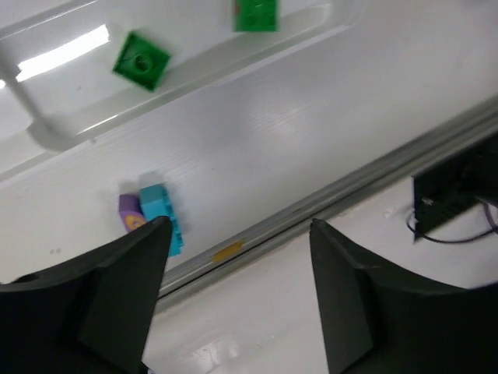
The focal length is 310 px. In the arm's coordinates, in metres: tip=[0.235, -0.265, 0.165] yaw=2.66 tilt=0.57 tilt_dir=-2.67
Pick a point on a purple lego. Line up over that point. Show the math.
Purple lego: pixel (130, 212)
Going straight down, the gripper lands at: (184, 142)
Gap right in the image ≈ -0.054 m
Gap up in the image ≈ -0.050 m
Image right, in the arm's axes = (cos(yaw), sin(yaw)) = (cos(2.66), sin(2.66)) = (-0.886, 0.463)
Image up, in the arm's axes = (-sin(yaw), cos(yaw)) = (-0.463, -0.886)
Move = gap right × image right + gap up × image up = -0.054 × (-0.886, 0.463) + (-0.050) × (-0.463, -0.886) = (0.071, 0.019) m
New position = tip + move = (0.235, -0.265) + (0.071, 0.019) = (0.306, -0.246) m
Length of the move = √(0.071² + 0.019²) = 0.073 m
Lined up to begin with (within 0.02 m)? 0.073 ≥ 0.02, so no
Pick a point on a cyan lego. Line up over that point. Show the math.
Cyan lego: pixel (154, 199)
Going straight down, the gripper lands at: (184, 142)
Gap right in the image ≈ -0.033 m
Gap up in the image ≈ -0.042 m
Image right, in the arm's axes = (cos(yaw), sin(yaw)) = (cos(2.66), sin(2.66)) = (-0.886, 0.463)
Image up, in the arm's axes = (-sin(yaw), cos(yaw)) = (-0.463, -0.886)
Move = gap right × image right + gap up × image up = -0.033 × (-0.886, 0.463) + (-0.042) × (-0.463, -0.886) = (0.049, 0.022) m
New position = tip + move = (0.235, -0.265) + (0.049, 0.022) = (0.284, -0.243) m
Length of the move = √(0.049² + 0.022²) = 0.054 m
Lined up to begin with (within 0.02 m)? 0.054 ≥ 0.02, so no
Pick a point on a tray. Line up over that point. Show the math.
Tray: pixel (63, 97)
Going straight down, the gripper lands at: (184, 142)
Gap right in the image ≈ -0.090 m
Gap up in the image ≈ 0.044 m
Image right, in the arm's axes = (cos(yaw), sin(yaw)) = (cos(2.66), sin(2.66)) = (-0.886, 0.463)
Image up, in the arm's axes = (-sin(yaw), cos(yaw)) = (-0.463, -0.886)
Move = gap right × image right + gap up × image up = -0.090 × (-0.886, 0.463) + 0.044 × (-0.463, -0.886) = (0.059, -0.081) m
New position = tip + move = (0.235, -0.265) + (0.059, -0.081) = (0.294, -0.346) m
Length of the move = √(0.059² + (-0.081)²) = 0.100 m
Lined up to begin with (within 0.02 m)? 0.100 ≥ 0.02, so no
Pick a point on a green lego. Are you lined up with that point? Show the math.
Green lego: pixel (141, 62)
Going straight down, the gripper lands at: (184, 142)
Gap right in the image ≈ -0.030 m
Gap up in the image ≈ 0.069 m
Image right, in the arm's axes = (cos(yaw), sin(yaw)) = (cos(2.66), sin(2.66)) = (-0.886, 0.463)
Image up, in the arm's axes = (-sin(yaw), cos(yaw)) = (-0.463, -0.886)
Move = gap right × image right + gap up × image up = -0.030 × (-0.886, 0.463) + 0.069 × (-0.463, -0.886) = (-0.005, -0.075) m
New position = tip + move = (0.235, -0.265) + (-0.005, -0.075) = (0.230, -0.340) m
Length of the move = √((-0.005)² + (-0.075)²) = 0.075 m
Lined up (within 0.02 m)? 0.075 ≥ 0.02, so no
